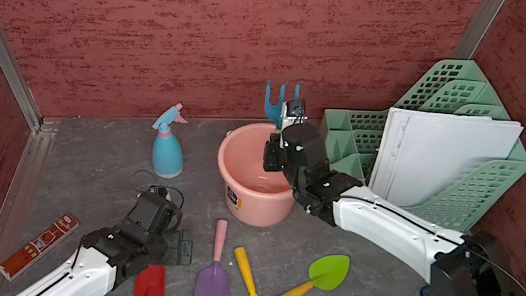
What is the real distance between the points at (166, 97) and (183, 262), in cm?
58.1
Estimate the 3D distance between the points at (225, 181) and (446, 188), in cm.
48.1
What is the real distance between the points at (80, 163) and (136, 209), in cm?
53.6
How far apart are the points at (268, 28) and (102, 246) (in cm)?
69.3
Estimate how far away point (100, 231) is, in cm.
61.3
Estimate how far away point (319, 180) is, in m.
0.698
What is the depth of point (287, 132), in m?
0.692
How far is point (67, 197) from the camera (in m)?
1.056
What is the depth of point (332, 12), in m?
0.985
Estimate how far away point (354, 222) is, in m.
0.605
